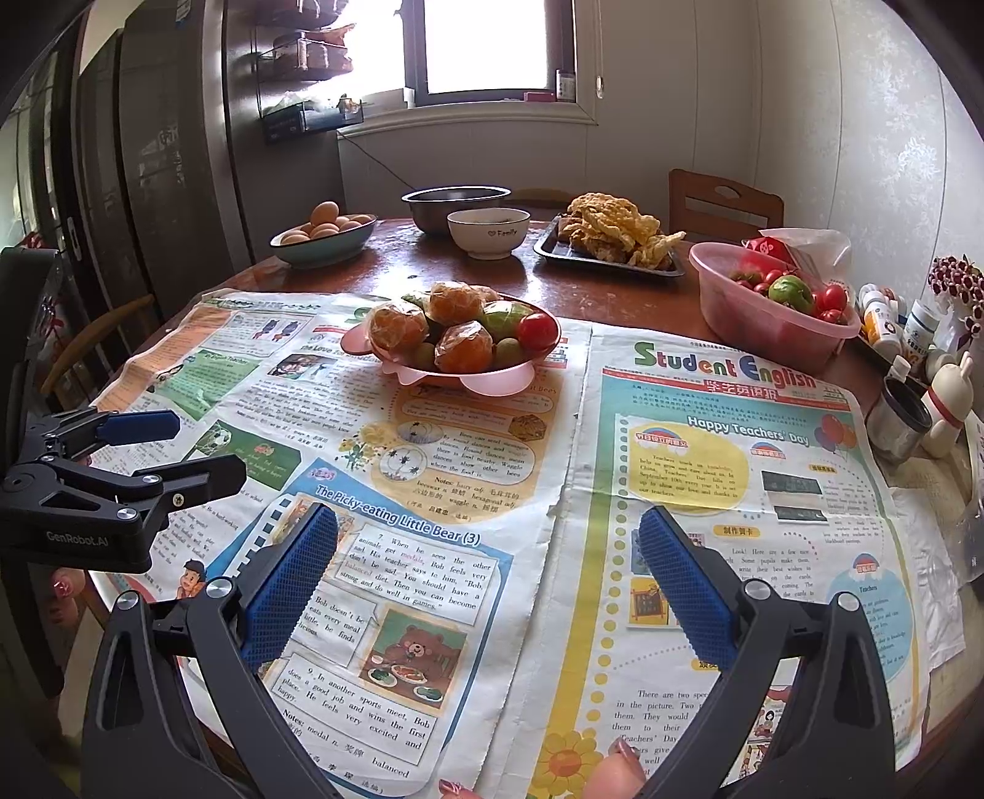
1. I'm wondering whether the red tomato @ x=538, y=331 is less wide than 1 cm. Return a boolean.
False
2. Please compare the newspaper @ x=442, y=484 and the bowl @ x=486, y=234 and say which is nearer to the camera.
The newspaper
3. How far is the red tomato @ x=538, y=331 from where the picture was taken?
~25.0 cm
